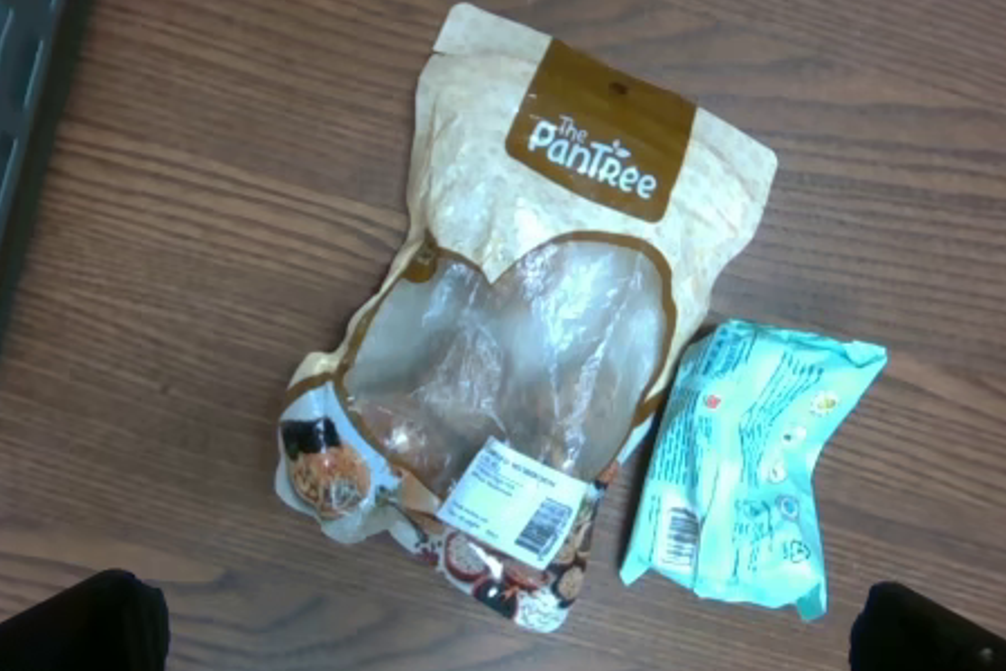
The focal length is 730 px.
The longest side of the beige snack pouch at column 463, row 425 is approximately 0.213 meters.
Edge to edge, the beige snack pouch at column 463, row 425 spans 0.119 meters.
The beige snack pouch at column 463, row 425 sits 0.274 meters from the camera.
